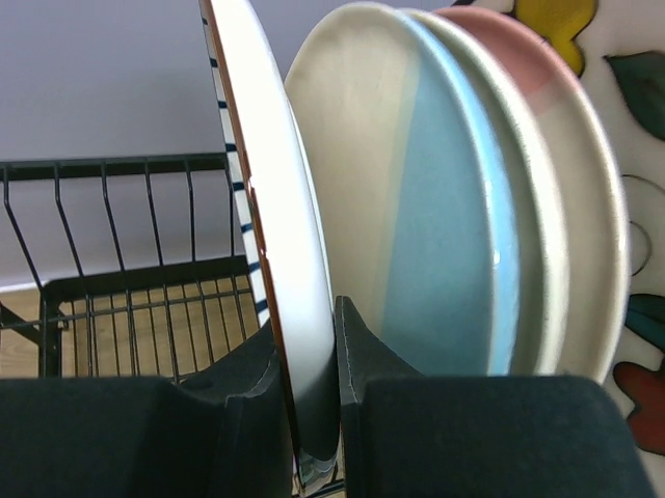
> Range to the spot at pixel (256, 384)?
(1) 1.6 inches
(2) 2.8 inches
2
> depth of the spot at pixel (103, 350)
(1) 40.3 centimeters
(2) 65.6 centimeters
1
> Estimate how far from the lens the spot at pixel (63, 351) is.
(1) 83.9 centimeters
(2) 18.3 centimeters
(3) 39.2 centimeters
3
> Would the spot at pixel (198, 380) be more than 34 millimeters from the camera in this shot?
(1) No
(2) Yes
2
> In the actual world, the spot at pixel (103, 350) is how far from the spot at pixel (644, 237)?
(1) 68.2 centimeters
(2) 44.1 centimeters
2
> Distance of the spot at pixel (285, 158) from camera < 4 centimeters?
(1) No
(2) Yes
1
